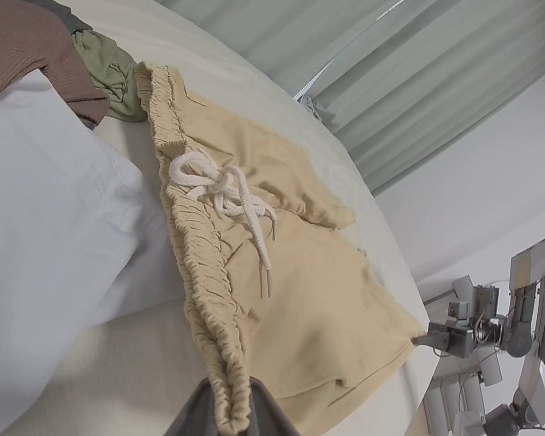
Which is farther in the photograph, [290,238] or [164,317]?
[290,238]

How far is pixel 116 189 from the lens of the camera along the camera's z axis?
13.0cm

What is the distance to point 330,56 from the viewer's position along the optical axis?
1.201 metres

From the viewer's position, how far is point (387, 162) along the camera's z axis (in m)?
1.960

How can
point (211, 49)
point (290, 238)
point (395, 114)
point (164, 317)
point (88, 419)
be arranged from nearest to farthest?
point (88, 419) → point (164, 317) → point (290, 238) → point (211, 49) → point (395, 114)

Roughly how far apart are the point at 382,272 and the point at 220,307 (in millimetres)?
589

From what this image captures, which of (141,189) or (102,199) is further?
(141,189)

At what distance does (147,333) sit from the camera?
0.391 feet

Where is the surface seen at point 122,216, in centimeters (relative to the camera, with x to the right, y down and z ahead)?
(-9.1, -0.4, 12.7)

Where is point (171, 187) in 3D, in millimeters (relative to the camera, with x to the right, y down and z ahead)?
(-60, -20, 134)

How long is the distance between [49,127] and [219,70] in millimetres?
565

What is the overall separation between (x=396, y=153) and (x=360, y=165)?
333 mm

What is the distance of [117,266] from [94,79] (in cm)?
19.8

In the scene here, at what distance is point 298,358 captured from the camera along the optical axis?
0.171 m

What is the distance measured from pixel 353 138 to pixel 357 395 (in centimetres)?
182.8

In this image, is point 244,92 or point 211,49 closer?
point 244,92

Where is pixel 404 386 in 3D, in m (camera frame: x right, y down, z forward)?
(0.285, 0.321, 0.379)

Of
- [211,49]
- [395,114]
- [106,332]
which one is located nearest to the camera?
[106,332]

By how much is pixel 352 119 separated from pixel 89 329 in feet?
5.974

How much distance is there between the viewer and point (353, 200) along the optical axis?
804mm

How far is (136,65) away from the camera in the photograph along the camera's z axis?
217mm

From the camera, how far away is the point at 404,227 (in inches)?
84.59

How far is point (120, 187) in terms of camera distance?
0.443 ft
